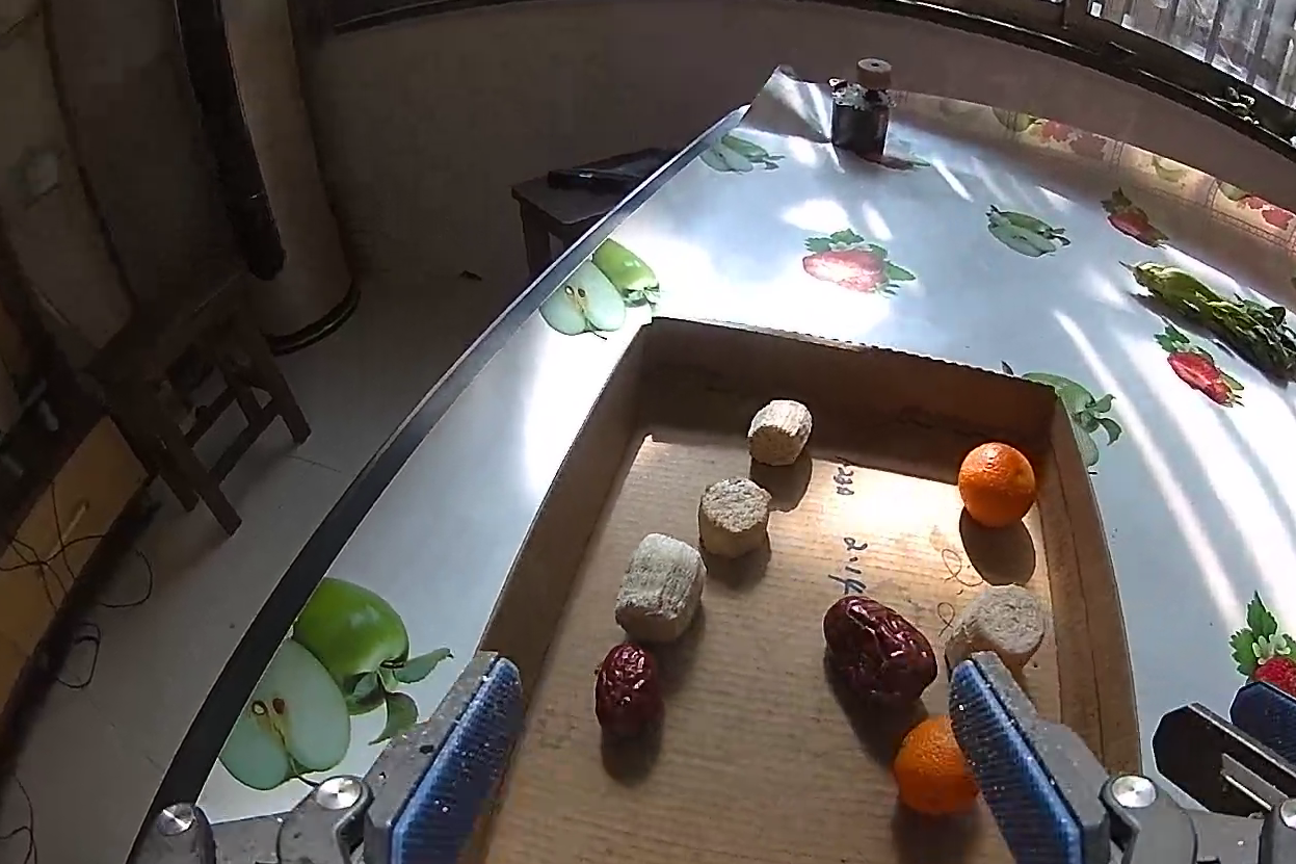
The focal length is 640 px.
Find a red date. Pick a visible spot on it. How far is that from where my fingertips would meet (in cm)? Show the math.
Where the fingertips would meet: pixel (735, 651), depth ≈ 13.1 cm
Red date: pixel (874, 649), depth ≈ 20.0 cm
Forward = object depth - fingertip depth = 20.0 - 13.1 = 6.9 cm
Right of the fingertips ≈ 4.5 cm
Down from the fingertips ≈ 1.9 cm
Straight-line distance = √(forward² + right² + down²) = √(6.9² + 4.5² + 1.9²) = 8.5 cm
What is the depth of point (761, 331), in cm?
28.8
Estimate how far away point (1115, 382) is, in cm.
34.5
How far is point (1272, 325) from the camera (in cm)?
38.7
